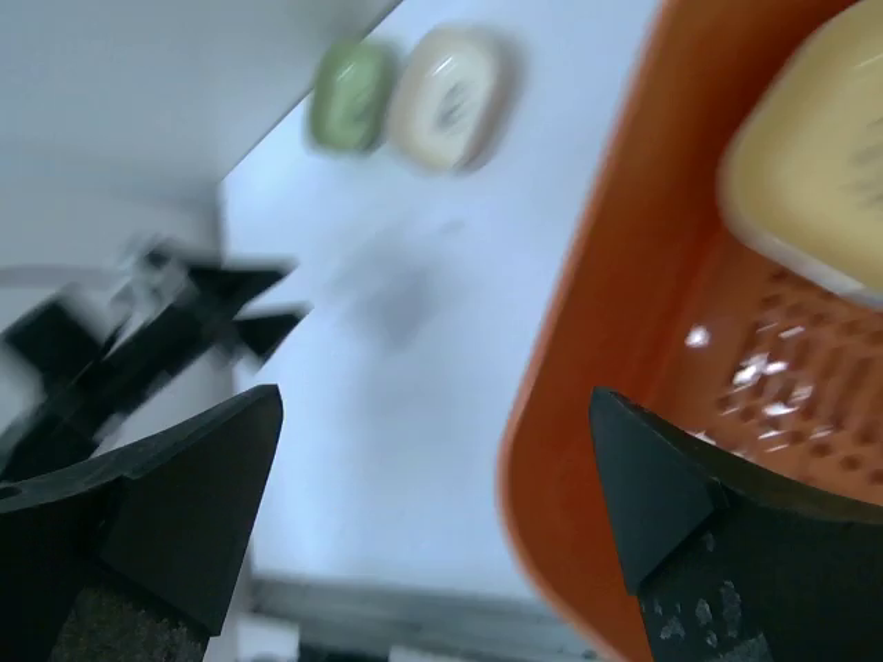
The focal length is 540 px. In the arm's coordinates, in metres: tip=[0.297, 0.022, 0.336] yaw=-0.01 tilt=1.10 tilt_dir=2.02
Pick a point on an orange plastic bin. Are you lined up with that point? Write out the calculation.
Orange plastic bin: pixel (657, 275)
Spot straight below the gripper: (742, 372)
Error right in the image ≈ -0.033 m
Error up in the image ≈ 0.064 m
Image right, in the arm's axes = (cos(yaw), sin(yaw)) = (cos(-0.01), sin(-0.01)) = (1.000, -0.010)
Image up, in the arm's axes = (-sin(yaw), cos(yaw)) = (0.010, 1.000)
Move = error right × image right + error up × image up = -0.033 × (1.000, -0.010) + 0.064 × (0.010, 1.000) = (-0.032, 0.064) m
New position = tip + move = (0.297, 0.022) + (-0.032, 0.064) = (0.265, 0.086) m
Length of the move = √((-0.032)² + 0.064²) = 0.072 m
Lined up (within 0.02 m)? 0.072 ≥ 0.02, so no
